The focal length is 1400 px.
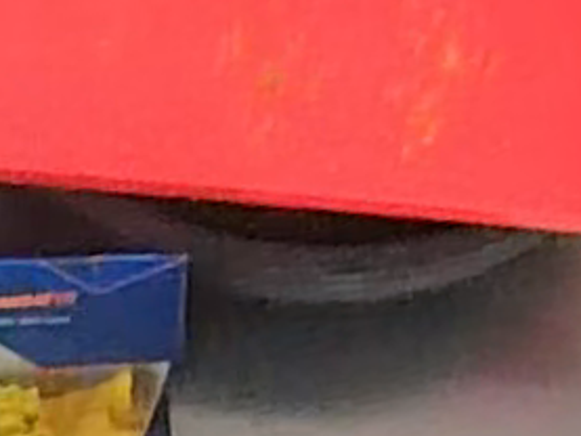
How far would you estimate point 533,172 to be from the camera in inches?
21.35

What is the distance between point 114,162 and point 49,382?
0.089 meters

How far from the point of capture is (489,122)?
553mm

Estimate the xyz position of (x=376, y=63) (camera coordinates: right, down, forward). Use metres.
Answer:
(0.035, -0.063, 0.570)

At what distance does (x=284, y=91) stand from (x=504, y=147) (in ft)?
0.297

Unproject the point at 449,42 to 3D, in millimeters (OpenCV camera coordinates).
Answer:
(65, -72, 574)

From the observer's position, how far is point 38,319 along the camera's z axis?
45.4cm

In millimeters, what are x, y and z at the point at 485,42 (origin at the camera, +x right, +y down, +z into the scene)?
(79, -72, 574)

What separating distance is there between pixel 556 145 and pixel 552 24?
62 mm

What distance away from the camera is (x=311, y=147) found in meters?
0.553

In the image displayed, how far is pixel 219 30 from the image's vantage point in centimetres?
58.0

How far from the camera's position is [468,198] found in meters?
0.539

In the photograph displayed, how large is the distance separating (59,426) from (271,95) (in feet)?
0.508

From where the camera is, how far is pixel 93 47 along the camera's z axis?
22.62 inches

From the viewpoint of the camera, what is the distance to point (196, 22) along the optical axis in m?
0.582

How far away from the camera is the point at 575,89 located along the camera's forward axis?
564 millimetres
